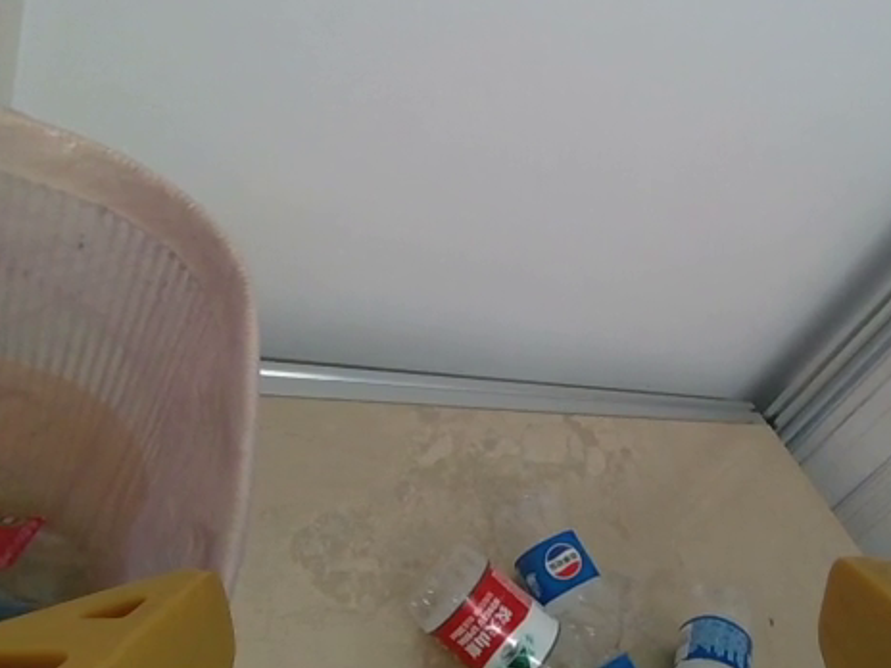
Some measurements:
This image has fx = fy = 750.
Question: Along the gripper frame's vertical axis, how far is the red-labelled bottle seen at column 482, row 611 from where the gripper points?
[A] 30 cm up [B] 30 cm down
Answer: B

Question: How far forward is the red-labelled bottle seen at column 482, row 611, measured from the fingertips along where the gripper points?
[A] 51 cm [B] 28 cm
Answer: B

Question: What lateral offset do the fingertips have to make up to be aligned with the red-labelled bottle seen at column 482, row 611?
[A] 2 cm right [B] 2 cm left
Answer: B

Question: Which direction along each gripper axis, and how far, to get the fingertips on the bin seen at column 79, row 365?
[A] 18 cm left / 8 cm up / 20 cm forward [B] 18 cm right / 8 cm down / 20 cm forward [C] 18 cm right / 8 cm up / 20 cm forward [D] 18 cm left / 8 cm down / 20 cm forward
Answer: D

